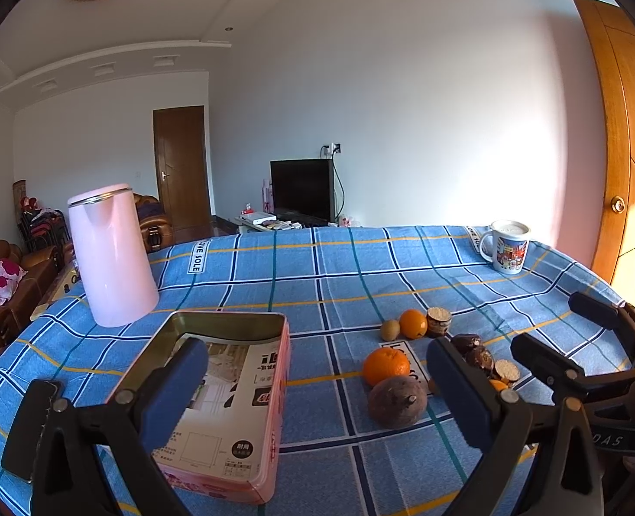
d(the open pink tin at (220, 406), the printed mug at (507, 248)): 22.1 inches
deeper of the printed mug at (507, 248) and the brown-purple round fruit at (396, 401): the printed mug
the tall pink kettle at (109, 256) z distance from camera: 12.1 inches
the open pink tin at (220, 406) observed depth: 8.5 inches
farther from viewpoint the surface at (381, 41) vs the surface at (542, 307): the surface at (381, 41)
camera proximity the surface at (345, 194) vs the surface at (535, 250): the surface at (535, 250)
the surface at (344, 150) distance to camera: 68.7 inches
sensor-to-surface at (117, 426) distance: 1.9 inches
